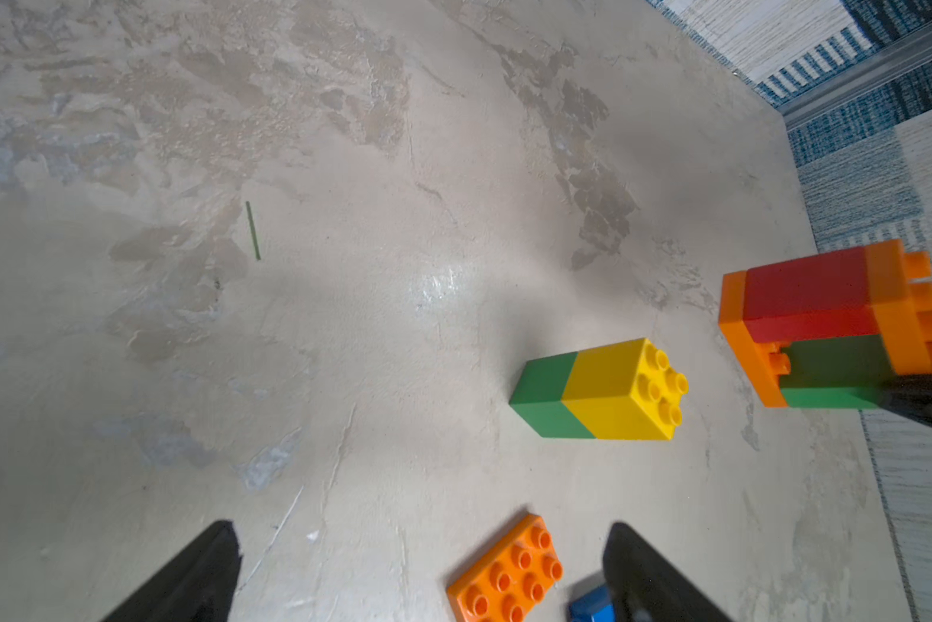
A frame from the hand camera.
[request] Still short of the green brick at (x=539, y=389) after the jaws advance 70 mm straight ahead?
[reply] yes
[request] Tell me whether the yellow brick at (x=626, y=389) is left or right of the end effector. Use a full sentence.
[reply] For alignment with the yellow brick at (x=626, y=389), the direction of travel is right.
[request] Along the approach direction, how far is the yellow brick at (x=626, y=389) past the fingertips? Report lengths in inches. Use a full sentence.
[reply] The gripper's remaining advance to be level with the yellow brick at (x=626, y=389) is 3.1 in.
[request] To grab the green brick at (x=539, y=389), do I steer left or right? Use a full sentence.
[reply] With the gripper as reference, the green brick at (x=539, y=389) sits to the right.
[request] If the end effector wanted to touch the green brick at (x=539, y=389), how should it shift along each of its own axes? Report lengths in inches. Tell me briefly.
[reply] Move 2.5 in right, 1.7 in down and 4.5 in forward.
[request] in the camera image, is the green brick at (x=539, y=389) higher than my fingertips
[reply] Yes.
